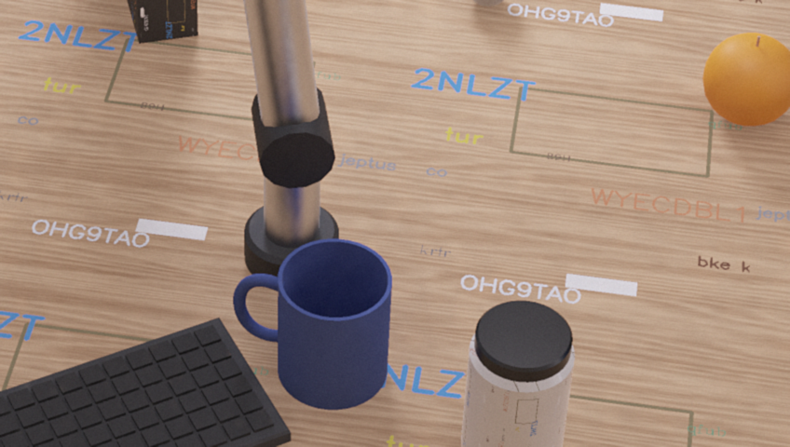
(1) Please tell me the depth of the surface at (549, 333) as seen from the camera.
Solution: About 1.65 m
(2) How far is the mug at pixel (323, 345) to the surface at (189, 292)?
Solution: About 0.18 m
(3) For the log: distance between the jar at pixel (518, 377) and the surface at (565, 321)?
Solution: About 0.06 m
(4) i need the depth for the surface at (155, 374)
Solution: About 1.75 m
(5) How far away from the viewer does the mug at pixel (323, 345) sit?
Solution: About 1.71 m
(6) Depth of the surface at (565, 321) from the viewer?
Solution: About 1.66 m
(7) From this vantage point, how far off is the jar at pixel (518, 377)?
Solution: About 1.63 m
